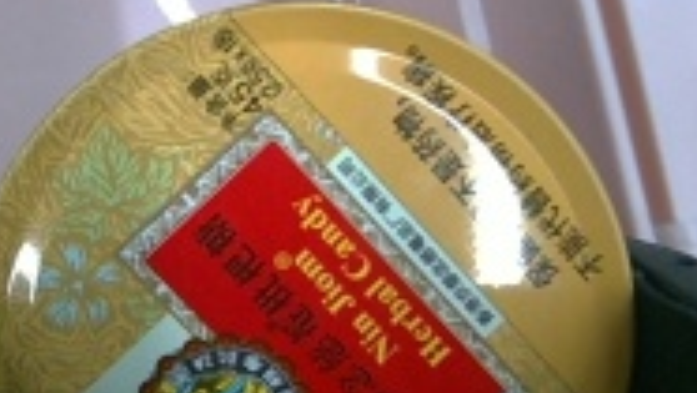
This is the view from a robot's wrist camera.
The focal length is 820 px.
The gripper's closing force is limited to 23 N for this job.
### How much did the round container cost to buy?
I can't tell its price from the photo.

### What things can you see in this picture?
A round gold tin with a red label, a dark object at the right edge, and a pale, blurry background.

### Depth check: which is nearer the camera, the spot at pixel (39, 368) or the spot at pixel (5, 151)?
the spot at pixel (39, 368)

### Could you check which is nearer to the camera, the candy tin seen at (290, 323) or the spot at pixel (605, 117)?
the candy tin seen at (290, 323)

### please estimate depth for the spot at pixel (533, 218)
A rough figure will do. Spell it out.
three inches

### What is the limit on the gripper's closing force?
23 N

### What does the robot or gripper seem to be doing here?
Possibly handling a round tin

